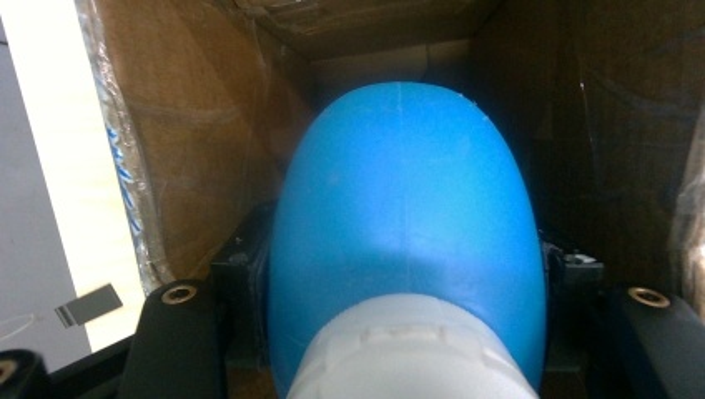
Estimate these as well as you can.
* **point (225, 105) depth from viewpoint:** 10.0 cm.
* **straight-line distance point (177, 107) to point (225, 105):** 2.2 cm.
* **depth of point (689, 47):** 5.8 cm.
* **estimated 3D distance, point (689, 47) to point (300, 112):** 14.1 cm.
* **point (300, 112) depth from viewpoint:** 17.3 cm.
* **point (665, 163) depth value:** 6.4 cm.
* **depth of point (37, 168):** 27.2 cm.
* **viewer distance to point (177, 107):** 7.9 cm.
